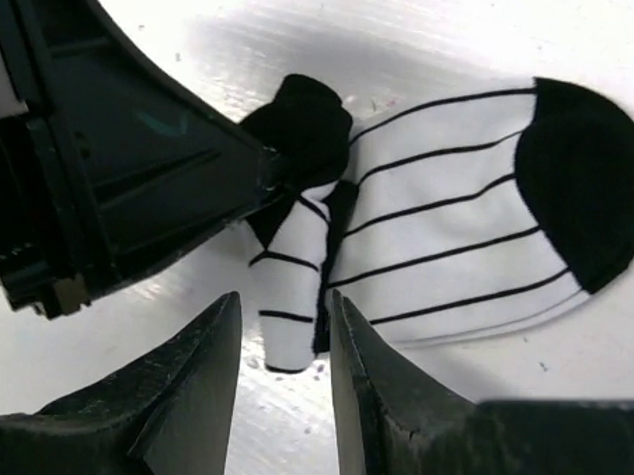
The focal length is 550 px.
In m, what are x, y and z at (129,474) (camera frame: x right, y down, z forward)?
(-0.021, 0.027, 0.062)

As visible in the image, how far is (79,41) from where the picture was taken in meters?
0.131

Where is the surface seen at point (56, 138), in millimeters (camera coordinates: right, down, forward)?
(-59, -23, 123)

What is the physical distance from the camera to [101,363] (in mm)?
237

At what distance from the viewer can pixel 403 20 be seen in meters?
0.208

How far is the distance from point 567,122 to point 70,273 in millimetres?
159

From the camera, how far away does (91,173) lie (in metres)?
0.142

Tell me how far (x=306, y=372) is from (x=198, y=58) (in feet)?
0.458

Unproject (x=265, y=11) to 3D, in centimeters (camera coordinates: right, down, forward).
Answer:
(-2.1, -9.3, 22.8)

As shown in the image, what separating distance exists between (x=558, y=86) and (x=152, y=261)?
14.4 centimetres

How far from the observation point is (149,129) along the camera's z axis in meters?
0.153

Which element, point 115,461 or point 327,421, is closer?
point 115,461

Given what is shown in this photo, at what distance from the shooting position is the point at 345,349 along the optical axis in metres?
0.110

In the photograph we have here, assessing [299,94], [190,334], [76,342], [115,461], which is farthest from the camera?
[76,342]

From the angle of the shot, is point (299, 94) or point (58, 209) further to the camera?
point (299, 94)

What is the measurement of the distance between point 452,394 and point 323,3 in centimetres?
18.0

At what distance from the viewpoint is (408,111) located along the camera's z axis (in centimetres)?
20.4

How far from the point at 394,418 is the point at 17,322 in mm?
241

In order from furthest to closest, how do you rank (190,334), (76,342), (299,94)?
1. (76,342)
2. (299,94)
3. (190,334)

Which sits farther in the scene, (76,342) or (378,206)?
(76,342)

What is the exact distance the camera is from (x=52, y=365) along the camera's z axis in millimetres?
245

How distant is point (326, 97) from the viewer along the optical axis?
0.198 meters
